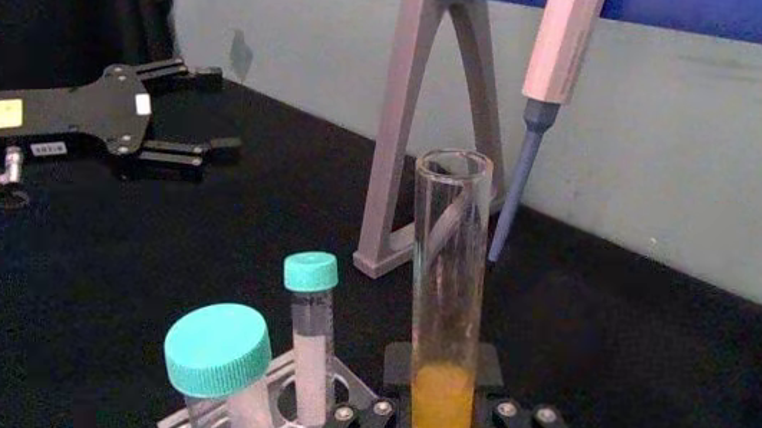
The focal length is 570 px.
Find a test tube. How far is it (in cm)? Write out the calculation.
Location: (310, 273)
Edge pixels: (311, 252), (311, 425)
Size in pixels = 425 - 252 = 173 px
Physical size ≈ 7.1 cm
Distance = focal length · physical size / size in pixels = 570 · 7.1 / 173 = 23.4 cm
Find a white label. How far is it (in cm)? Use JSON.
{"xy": [39, 148], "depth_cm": 33.5}
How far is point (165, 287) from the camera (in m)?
0.406
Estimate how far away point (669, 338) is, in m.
0.366
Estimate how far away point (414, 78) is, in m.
0.371
